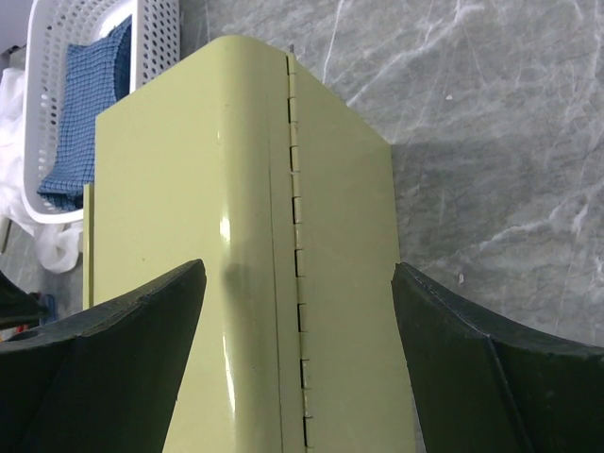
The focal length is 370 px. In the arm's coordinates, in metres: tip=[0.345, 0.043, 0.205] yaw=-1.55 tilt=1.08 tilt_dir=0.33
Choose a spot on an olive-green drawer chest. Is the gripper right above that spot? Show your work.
Olive-green drawer chest: at (264, 236)
Spot straight below the gripper: (419, 271)
Gap right in the picture ≈ -0.018 m
Gap up in the picture ≈ 0.014 m
Picture right, in the arm's axes = (cos(yaw), sin(yaw)) = (cos(-1.55), sin(-1.55)) = (0.021, -1.000)
Picture up, in the arm's axes = (-sin(yaw), cos(yaw)) = (1.000, 0.021)
Move = gap right × picture right + gap up × picture up = -0.018 × (0.021, -1.000) + 0.014 × (1.000, 0.021) = (0.014, 0.018) m
Goal = tip + move = (0.345, 0.043) + (0.014, 0.018) = (0.359, 0.061) m
Length of the move = √(0.014² + 0.018²) = 0.023 m
Lined up (within 0.02 m)? 0.023 ≥ 0.02, so no
